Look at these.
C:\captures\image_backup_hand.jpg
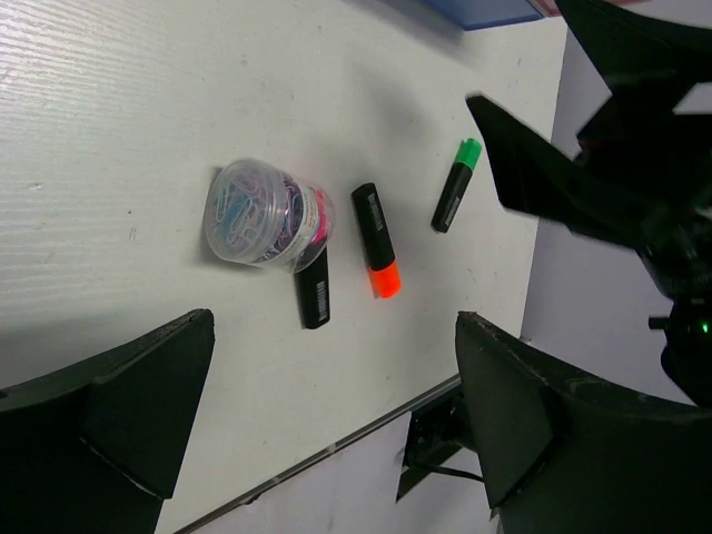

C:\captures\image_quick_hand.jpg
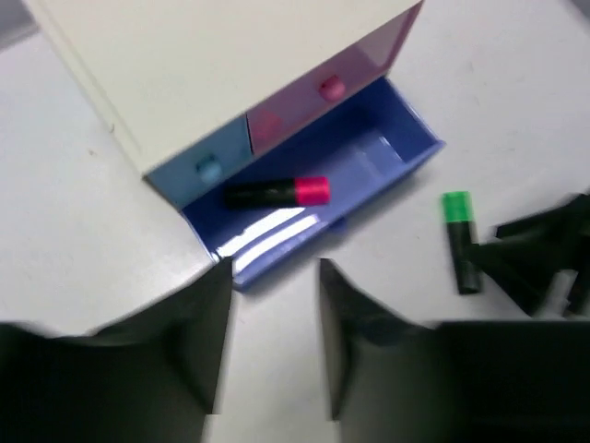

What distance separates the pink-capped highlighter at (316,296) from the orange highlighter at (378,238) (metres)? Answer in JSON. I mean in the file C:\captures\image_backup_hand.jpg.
{"result_m": 0.08}
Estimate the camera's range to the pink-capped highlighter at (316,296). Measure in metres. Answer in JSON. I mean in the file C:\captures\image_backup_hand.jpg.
{"result_m": 0.33}
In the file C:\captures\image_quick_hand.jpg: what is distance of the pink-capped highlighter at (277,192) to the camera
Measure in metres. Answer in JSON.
{"result_m": 0.36}
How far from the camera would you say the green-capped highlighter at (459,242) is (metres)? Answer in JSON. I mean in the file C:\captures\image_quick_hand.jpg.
{"result_m": 0.36}
